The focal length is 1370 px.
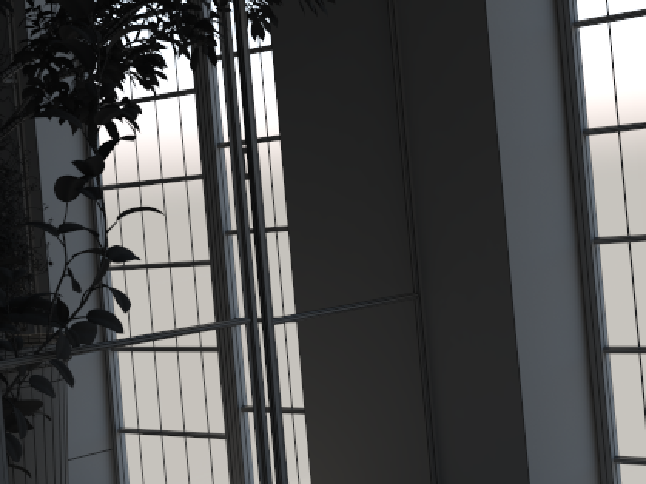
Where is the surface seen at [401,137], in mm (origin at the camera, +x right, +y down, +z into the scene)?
(293, -393, 5211)

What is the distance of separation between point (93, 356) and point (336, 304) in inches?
79.1

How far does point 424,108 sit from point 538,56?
1.62 feet

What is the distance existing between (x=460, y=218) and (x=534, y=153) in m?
0.38

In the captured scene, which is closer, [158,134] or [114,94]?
[114,94]

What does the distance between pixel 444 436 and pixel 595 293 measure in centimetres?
82

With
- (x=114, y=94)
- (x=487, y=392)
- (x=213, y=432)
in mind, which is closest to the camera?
(x=114, y=94)

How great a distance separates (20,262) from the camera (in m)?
4.64

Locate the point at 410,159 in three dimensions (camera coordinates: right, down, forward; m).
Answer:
(0.33, -0.31, 5.23)

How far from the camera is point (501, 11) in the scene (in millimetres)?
5084

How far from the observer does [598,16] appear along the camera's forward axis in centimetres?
536

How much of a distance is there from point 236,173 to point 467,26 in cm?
115

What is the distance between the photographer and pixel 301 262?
18.3ft

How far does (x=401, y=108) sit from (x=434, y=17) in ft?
1.18

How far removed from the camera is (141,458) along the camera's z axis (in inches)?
276

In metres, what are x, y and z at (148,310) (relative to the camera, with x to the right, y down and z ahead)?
(-0.89, 0.35, 6.91)

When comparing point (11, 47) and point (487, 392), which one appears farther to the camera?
point (11, 47)

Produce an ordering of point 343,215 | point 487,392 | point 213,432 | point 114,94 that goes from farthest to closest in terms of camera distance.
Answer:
point 213,432 → point 343,215 → point 487,392 → point 114,94

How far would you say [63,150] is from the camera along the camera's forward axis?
273 inches

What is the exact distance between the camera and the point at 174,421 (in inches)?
270

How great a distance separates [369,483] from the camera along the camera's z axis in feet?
17.9

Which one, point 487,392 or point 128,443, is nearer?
point 487,392

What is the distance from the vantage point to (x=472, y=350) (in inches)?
202
